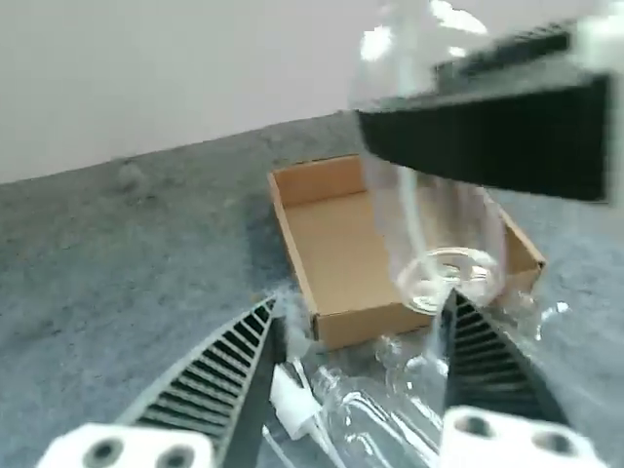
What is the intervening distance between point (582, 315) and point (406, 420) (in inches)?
5.54

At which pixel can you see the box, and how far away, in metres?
(331, 224), 0.362 metres

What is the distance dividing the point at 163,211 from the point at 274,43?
19.6 centimetres

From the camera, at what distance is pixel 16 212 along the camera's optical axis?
15.88 inches

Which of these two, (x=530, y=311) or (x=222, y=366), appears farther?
(x=530, y=311)

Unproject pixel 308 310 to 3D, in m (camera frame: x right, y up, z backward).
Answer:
(-0.001, -0.046, -0.260)

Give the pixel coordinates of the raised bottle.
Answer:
(439,224)

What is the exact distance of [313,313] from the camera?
256 mm

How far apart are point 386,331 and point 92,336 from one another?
7.83 inches

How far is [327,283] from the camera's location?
0.319 metres

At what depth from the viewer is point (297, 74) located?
1.517ft

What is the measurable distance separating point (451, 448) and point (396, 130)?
0.071 m

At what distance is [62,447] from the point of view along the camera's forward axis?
72 mm

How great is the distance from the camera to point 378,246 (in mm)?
342

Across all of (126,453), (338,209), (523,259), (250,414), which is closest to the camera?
(126,453)

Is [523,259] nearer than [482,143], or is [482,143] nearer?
[482,143]

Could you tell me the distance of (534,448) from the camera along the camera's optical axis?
0.237 ft

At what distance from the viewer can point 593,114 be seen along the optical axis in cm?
7.2

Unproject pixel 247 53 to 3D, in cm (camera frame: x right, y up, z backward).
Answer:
(-6.2, 17.6, -43.1)
